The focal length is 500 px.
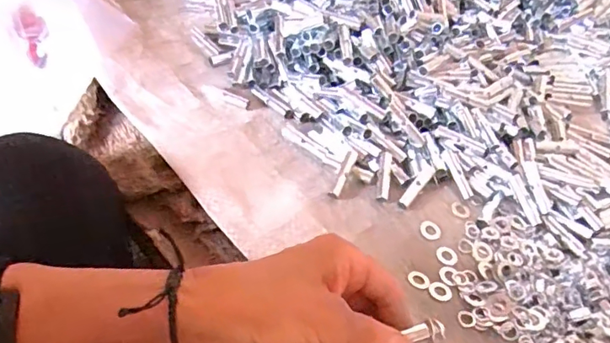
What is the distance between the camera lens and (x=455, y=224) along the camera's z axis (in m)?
0.385

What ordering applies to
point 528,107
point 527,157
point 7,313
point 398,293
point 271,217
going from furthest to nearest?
1. point 528,107
2. point 527,157
3. point 271,217
4. point 398,293
5. point 7,313

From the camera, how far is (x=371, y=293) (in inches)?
10.97

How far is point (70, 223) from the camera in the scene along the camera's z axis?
1.242 feet

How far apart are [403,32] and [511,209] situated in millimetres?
186

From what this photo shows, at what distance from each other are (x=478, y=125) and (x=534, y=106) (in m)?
0.068

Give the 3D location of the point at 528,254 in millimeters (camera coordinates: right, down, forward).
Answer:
(162, 60, 361)

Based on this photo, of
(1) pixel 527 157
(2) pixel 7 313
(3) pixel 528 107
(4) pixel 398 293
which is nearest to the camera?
(2) pixel 7 313

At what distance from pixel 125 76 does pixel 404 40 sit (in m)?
0.247

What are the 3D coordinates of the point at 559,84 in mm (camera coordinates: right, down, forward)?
(266, -90, 523)

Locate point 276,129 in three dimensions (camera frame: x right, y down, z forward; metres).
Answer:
(-0.024, -0.036, 0.426)

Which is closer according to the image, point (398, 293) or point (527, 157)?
point (398, 293)

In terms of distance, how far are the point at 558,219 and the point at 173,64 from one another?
358 mm

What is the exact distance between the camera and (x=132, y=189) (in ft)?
1.249

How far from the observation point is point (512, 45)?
1.801 feet

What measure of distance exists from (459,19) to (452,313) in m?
0.333

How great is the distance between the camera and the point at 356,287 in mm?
277

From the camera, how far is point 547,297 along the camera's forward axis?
33.4cm

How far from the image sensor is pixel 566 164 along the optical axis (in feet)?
1.401

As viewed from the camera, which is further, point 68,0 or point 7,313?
point 68,0

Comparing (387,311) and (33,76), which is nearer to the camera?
(387,311)

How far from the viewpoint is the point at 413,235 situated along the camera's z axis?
1.222ft

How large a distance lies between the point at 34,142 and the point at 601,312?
15.28 inches
